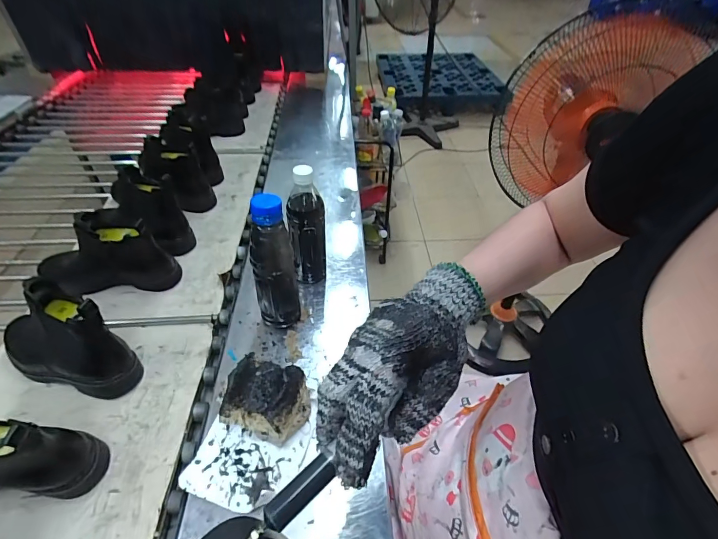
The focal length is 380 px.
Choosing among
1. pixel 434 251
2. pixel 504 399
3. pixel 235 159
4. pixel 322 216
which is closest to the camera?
pixel 504 399

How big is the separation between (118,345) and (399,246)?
138.9 centimetres

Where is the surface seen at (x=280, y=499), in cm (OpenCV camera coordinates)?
(-5.0, 14.6, 24.3)

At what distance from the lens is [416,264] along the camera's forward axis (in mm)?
1953

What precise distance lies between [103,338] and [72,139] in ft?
3.492

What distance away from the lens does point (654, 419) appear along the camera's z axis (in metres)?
0.194

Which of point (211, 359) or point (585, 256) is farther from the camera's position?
point (211, 359)

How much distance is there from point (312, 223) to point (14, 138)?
3.868ft

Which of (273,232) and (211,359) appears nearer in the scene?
(273,232)

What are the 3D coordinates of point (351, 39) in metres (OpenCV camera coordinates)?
(-0.047, -1.512, 2.524)

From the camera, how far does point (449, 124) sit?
268.3 cm

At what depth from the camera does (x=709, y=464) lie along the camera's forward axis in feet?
0.590

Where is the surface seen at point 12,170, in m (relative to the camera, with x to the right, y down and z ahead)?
(-0.908, -0.259, 1.004)

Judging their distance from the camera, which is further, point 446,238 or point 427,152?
point 427,152

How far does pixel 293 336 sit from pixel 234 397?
16.8 centimetres

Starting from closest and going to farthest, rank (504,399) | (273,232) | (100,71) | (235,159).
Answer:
(504,399) < (273,232) < (235,159) < (100,71)

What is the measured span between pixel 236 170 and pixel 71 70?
0.988 m

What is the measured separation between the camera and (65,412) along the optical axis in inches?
21.06

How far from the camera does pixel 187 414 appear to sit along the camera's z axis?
528 millimetres

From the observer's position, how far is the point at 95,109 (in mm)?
1373

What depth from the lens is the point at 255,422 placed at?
0.454m

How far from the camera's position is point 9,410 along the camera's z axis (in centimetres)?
52.4

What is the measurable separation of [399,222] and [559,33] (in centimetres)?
93.7
